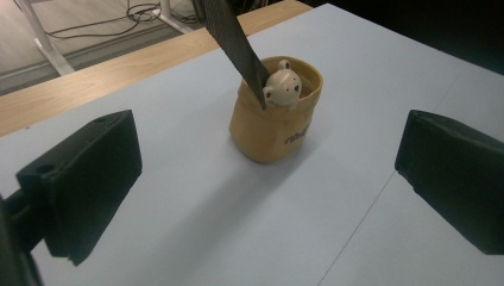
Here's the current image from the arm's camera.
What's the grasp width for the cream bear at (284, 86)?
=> Close to 1.0 inches.
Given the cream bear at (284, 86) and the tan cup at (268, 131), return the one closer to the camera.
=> The cream bear is closer.
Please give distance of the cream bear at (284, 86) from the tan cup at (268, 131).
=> Roughly 2.0 inches in a straight line.
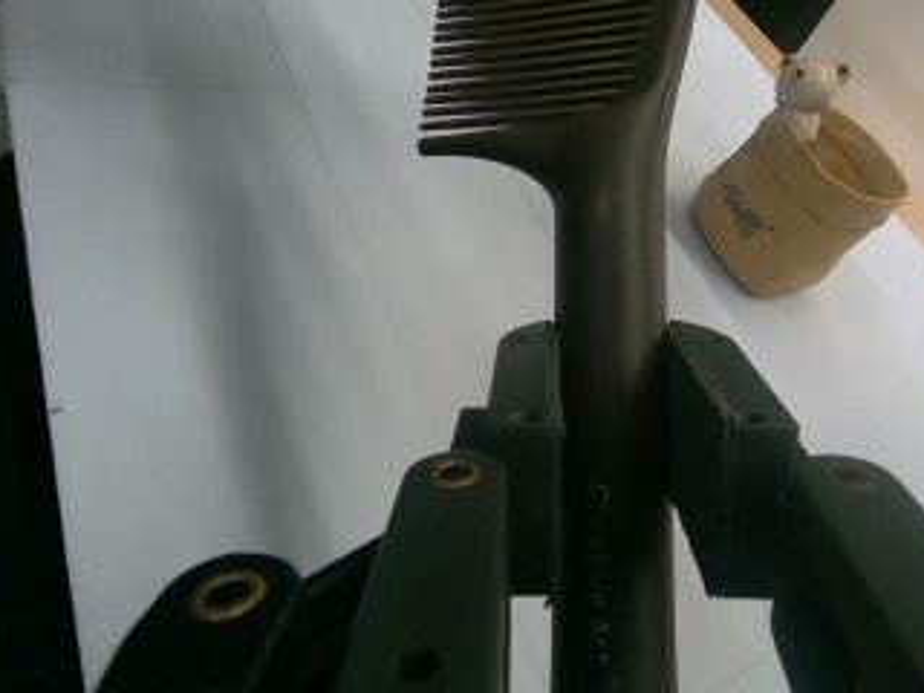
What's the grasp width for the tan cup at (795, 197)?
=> Close to 3.9 inches.
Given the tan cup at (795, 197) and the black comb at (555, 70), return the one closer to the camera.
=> The black comb is closer.
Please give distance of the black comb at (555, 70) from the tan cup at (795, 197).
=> Roughly 9.1 inches in a straight line.
